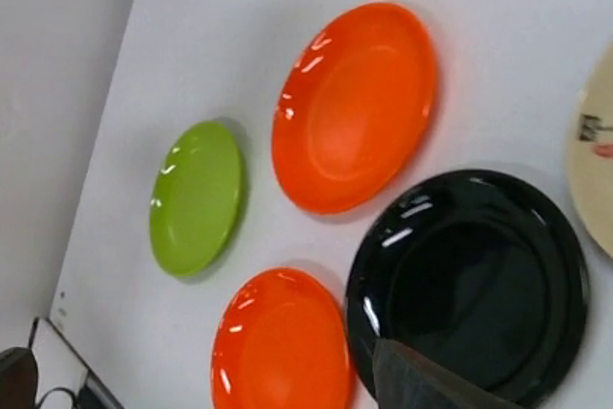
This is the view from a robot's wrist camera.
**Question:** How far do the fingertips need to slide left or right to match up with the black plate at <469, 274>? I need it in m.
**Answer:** right by 0.143 meters

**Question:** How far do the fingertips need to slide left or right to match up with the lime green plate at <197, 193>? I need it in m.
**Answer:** left by 0.020 meters

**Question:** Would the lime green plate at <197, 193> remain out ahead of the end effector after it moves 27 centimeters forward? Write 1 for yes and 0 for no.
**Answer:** 1

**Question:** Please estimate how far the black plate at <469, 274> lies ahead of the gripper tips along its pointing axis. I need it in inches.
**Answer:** 5.3 inches

